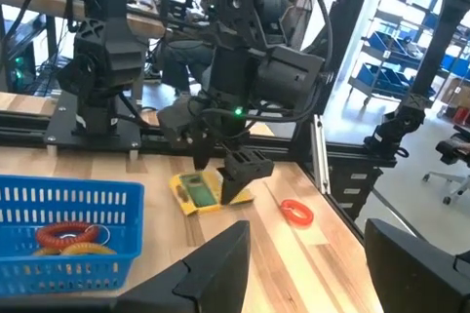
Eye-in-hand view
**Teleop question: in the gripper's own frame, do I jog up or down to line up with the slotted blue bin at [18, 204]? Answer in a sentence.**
In the gripper's own frame, pointing straight at the slotted blue bin at [18, 204] requires the gripper to move down.

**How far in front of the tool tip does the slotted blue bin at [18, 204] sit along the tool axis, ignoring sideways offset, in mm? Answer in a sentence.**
The approach-axis offset between the TCP and the slotted blue bin at [18, 204] is 195 millimetres.

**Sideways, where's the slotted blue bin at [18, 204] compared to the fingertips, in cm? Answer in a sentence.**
To be in line with the slotted blue bin at [18, 204], the fingertips should slide 28.3 centimetres to the left.

